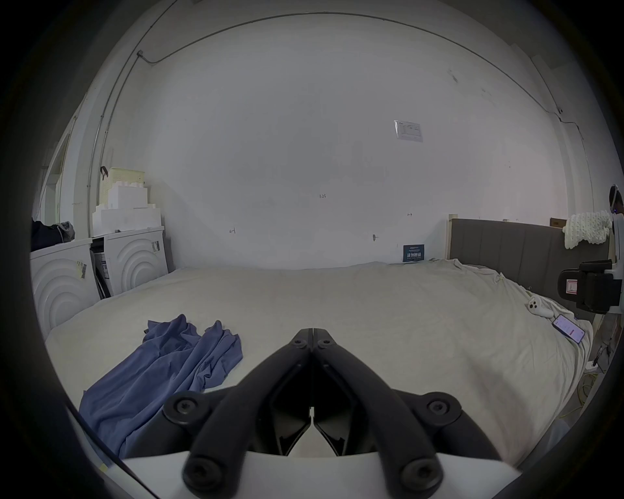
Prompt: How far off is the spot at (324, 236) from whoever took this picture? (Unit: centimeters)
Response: 120.9 centimeters

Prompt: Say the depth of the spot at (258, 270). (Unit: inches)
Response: 44.6 inches

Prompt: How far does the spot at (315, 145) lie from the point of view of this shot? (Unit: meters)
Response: 1.106 meters

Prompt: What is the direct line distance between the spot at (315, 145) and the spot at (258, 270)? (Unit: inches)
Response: 35.4 inches

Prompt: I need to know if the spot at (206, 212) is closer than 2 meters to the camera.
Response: Yes

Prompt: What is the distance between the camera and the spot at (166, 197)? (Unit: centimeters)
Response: 119.4 centimeters

